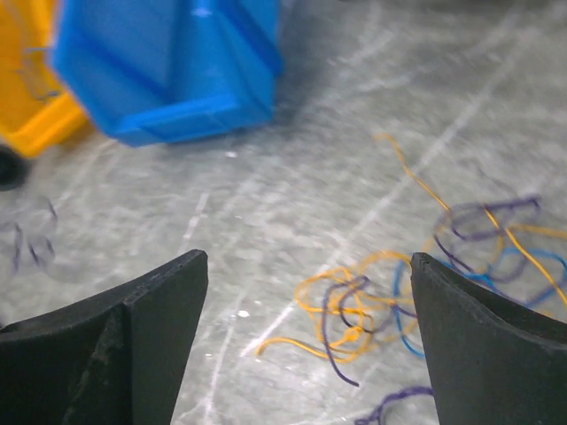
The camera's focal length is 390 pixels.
Prompt: Exercise: find the lateral displacement from the fingertips to the blue bin seen at (167,64). Measure in mm. Tell me briefly.
Response: 160 millimetres left.

Prompt: Robot self-check: advance 680 millimetres in gripper direction; still short of the blue bin seen at (167,64)?
Response: no

